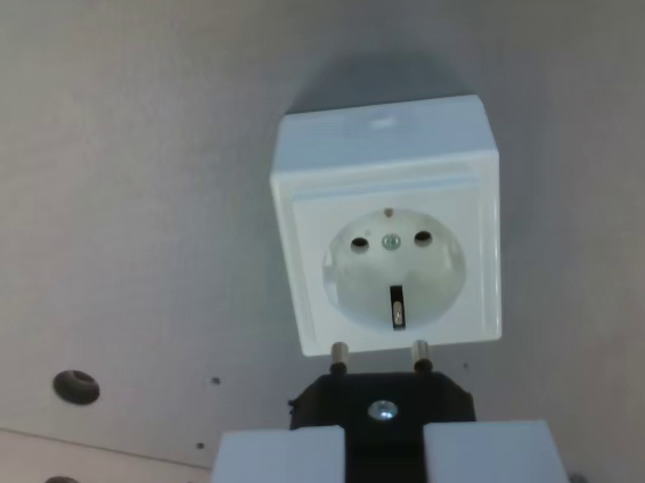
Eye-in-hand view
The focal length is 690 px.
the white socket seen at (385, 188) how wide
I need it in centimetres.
Best guess: 6 centimetres.
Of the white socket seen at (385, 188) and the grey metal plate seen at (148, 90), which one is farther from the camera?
Farther: the grey metal plate
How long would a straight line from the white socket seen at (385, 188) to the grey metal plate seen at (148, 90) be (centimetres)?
Around 9 centimetres.
